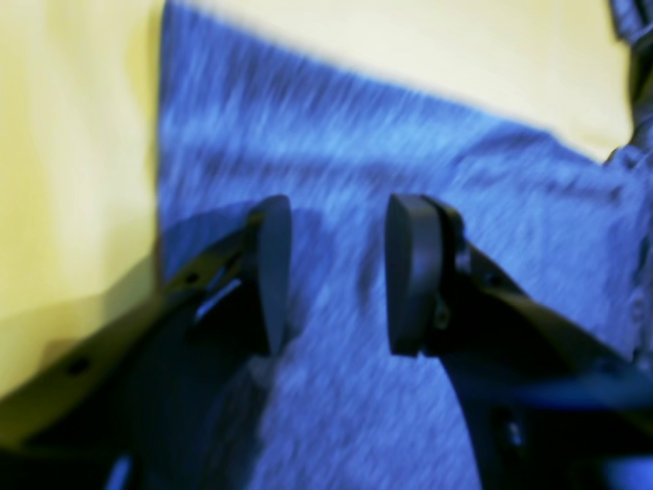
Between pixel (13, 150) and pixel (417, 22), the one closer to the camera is pixel (13, 150).
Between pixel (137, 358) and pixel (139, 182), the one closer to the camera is pixel (137, 358).
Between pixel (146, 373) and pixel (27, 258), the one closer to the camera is pixel (146, 373).
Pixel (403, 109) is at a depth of 0.16 m.
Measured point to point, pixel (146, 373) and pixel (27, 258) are 0.05 m apart.
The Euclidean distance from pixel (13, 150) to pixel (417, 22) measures 0.16 m.
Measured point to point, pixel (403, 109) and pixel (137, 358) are 0.14 m apart.
